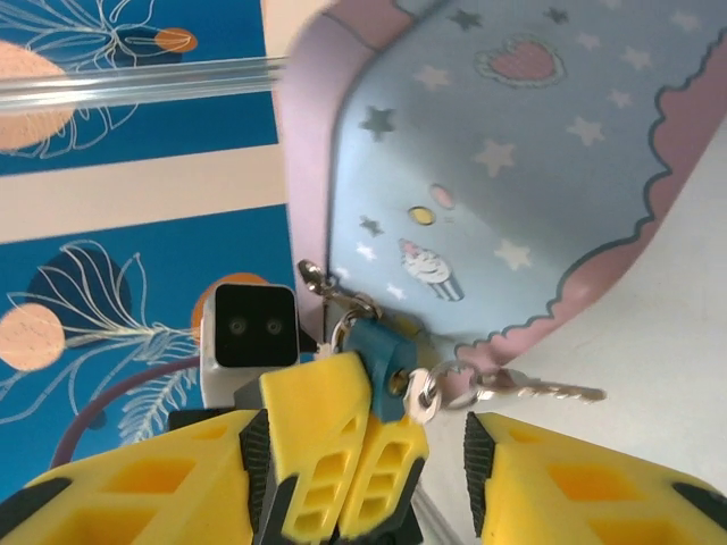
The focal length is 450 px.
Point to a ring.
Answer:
(454, 404)

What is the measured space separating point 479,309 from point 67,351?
2.574ft

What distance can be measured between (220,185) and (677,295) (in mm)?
706

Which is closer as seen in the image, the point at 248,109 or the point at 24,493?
the point at 24,493

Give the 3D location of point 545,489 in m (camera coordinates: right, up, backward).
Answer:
(0.026, -0.031, -0.063)

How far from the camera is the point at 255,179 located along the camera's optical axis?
76.7 cm

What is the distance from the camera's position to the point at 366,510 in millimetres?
153

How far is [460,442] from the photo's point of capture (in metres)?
0.467

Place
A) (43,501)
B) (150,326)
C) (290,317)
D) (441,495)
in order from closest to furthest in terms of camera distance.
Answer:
(43,501) < (290,317) < (441,495) < (150,326)

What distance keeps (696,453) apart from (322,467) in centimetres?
15.2

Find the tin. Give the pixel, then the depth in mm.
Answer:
(533, 170), 87 mm

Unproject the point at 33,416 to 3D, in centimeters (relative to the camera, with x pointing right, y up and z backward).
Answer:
(-50.9, -22.3, -68.6)

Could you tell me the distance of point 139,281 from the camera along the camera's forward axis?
2.383 feet

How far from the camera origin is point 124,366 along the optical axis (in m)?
0.711

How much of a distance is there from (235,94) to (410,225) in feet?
2.545

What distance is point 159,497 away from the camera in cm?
6.0

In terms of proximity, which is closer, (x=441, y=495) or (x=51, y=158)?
(x=441, y=495)

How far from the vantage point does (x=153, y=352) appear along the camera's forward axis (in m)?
0.719

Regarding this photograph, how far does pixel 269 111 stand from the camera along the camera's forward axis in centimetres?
78.1
